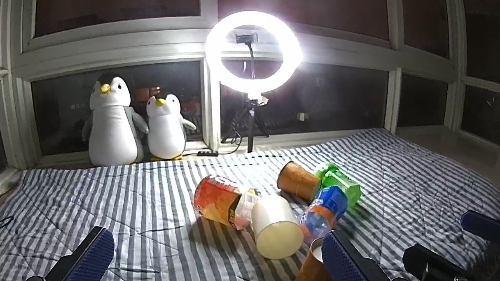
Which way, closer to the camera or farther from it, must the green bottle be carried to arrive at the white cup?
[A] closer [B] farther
A
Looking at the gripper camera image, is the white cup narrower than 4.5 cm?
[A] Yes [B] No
B
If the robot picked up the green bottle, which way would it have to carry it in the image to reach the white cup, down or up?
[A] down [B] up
A
